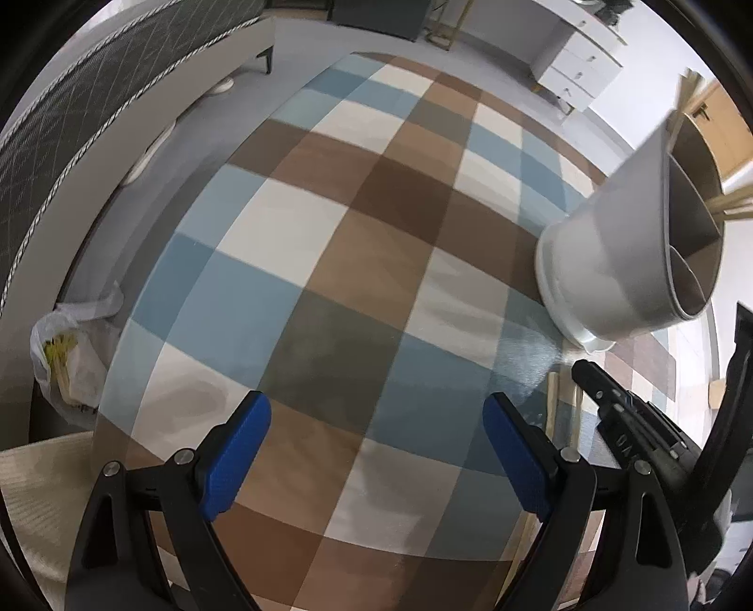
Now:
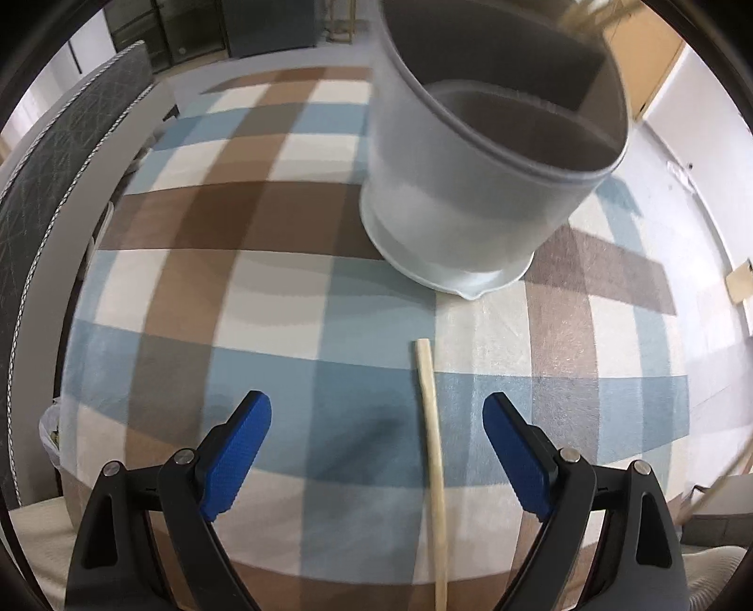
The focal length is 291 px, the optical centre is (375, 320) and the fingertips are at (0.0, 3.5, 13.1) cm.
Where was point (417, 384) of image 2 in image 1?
[546, 405]
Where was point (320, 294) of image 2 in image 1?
[499, 316]
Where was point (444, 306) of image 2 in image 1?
[566, 351]
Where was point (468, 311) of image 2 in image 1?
[577, 360]
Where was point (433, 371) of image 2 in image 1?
[557, 398]
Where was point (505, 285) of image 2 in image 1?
[604, 349]
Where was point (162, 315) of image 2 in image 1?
[335, 277]
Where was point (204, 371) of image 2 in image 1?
[393, 353]
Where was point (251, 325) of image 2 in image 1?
[441, 323]
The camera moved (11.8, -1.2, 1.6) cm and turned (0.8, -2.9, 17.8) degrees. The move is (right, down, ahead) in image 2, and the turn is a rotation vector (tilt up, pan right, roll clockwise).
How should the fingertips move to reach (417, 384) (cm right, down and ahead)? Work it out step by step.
Same point in image 1: (546, 405)
Lens distortion: too large to triangulate
Depth: about 14.9 cm
Right of the camera = (x - centre x) * depth / focal length = (417 - 375) * 14.9 / 291 = 2.2 cm
Down from the camera = (y - centre y) * depth / focal length = (384 - 320) * 14.9 / 291 = 3.3 cm
From the fingertips = (right, down, depth) - fingertips = (2.2, 3.3, 14.9) - (0.0, 3.5, 13.1) = (2.2, -0.2, 1.8) cm
Between the fingers? no
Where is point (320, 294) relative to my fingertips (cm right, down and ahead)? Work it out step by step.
Same point in image 1: (499, 316)
Lens distortion: small
Corrected for the turn = (499, 316) rotated by (-0.8, 2.9, -17.8) degrees = (510, 279)
Shift in x = 510 - 320 = 190 px
Pixels from centre = 510 - 375 = 135 px
Depth = (focal length * move right - pixels from centre * move ahead) / shift = (291 * 11.8 - 135 * 1.6) / 190 = (3433.8 - 216) / 190 = 3217.8 / 190 = 16.9 cm
Right of the camera = (x - centre x) * depth / focal length = (320 - 375) * 16.9 / 291 = -3.2 cm
Down from the camera = (y - centre y) * depth / focal length = (294 - 320) * 16.9 / 291 = -1.5 cm
From the fingertips = (right, down, depth) - fingertips = (-3.2, -1.5, 16.9) - (0.0, 3.5, 13.1) = (-3.2, -5.0, 3.8) cm
Between the fingers? no
